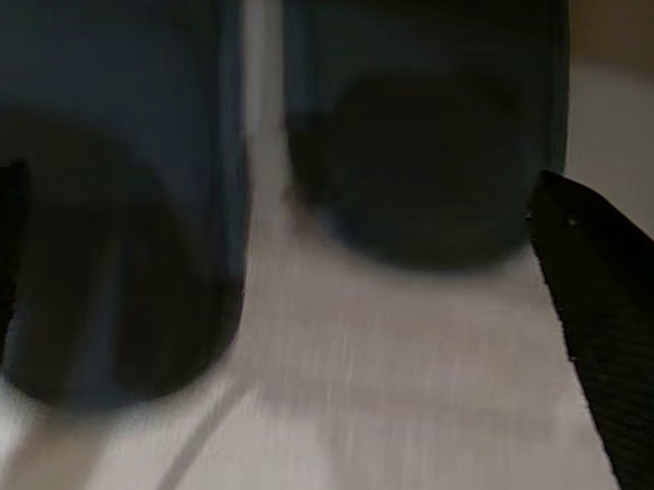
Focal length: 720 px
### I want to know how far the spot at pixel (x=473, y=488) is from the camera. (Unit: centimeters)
Maybe 31 cm.

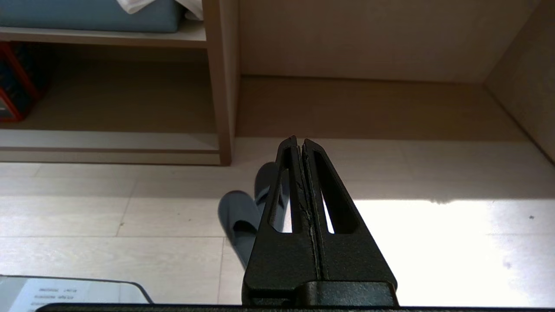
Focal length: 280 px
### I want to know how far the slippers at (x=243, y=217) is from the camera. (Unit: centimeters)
Maybe 73 cm.

